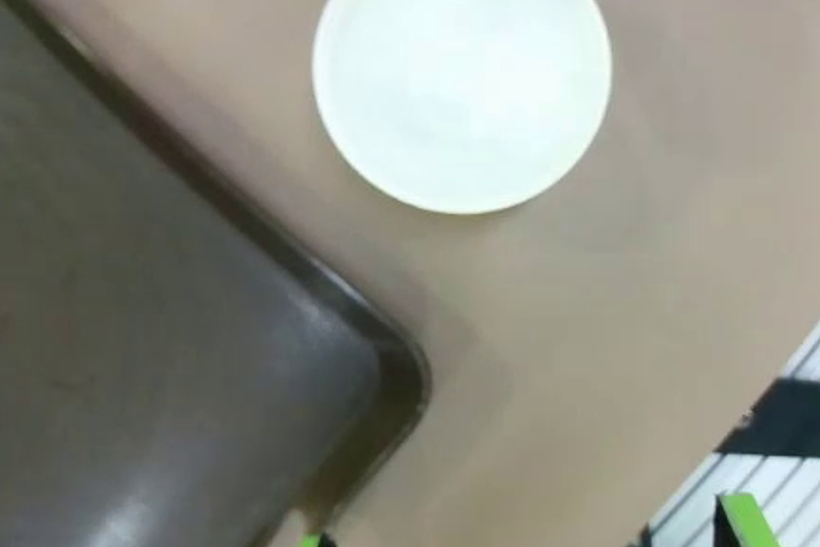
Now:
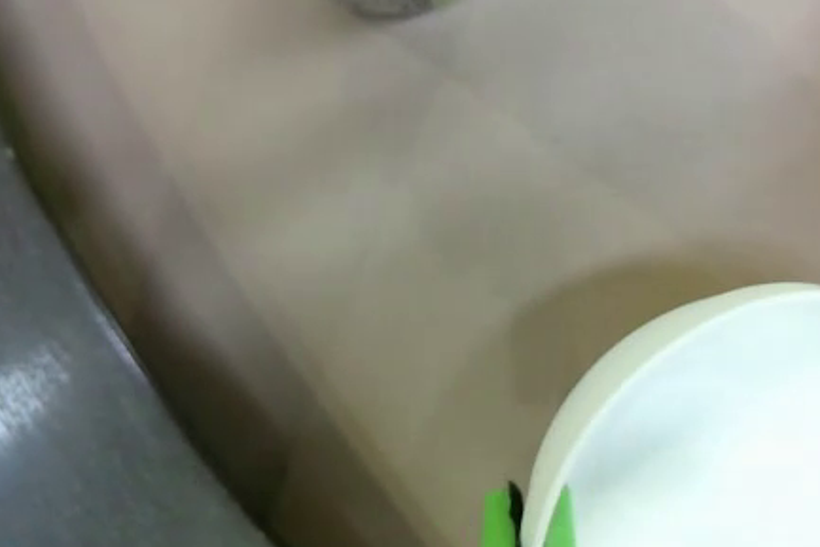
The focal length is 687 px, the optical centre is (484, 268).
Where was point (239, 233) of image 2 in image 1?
[144, 30]
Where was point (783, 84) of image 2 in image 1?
out of view
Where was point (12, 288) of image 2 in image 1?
[35, 104]
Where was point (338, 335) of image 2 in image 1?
[203, 63]
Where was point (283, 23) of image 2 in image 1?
out of view
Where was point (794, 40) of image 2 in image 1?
out of view
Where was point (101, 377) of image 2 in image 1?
[87, 132]
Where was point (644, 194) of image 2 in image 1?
out of view
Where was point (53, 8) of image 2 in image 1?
out of view
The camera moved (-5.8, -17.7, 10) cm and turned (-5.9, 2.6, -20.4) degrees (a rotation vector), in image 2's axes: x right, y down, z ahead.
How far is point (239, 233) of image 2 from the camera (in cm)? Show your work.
In image 1: (144, 30)
Lens distortion: too large to triangulate
Depth ~ 15.3 cm
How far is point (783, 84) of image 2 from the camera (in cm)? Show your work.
In image 1: out of view, so can't triangulate
Depth ~ 16.9 cm
